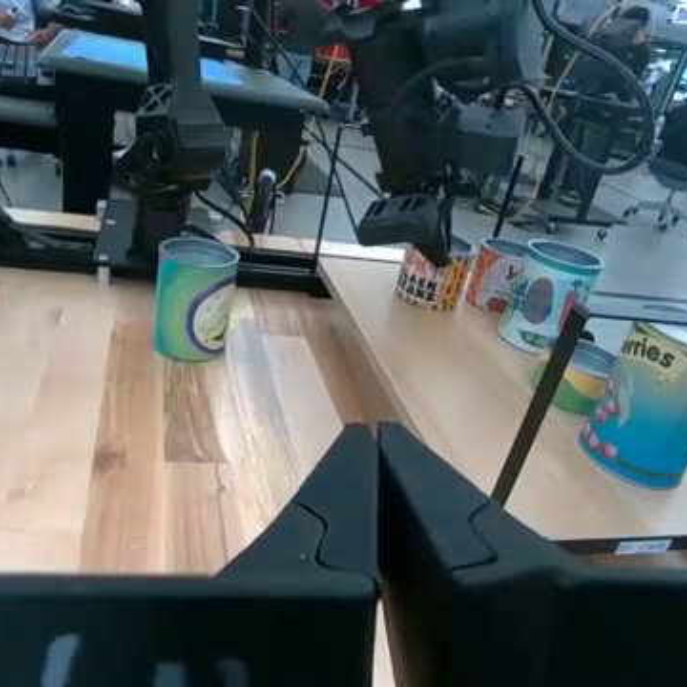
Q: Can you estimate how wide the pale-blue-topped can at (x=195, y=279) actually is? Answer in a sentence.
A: To fit around the pale-blue-topped can at (x=195, y=279), the fingers should spread 6.1cm.
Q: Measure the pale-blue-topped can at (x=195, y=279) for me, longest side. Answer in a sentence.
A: A ruler laid along the pale-blue-topped can at (x=195, y=279) would read about 10.1cm.
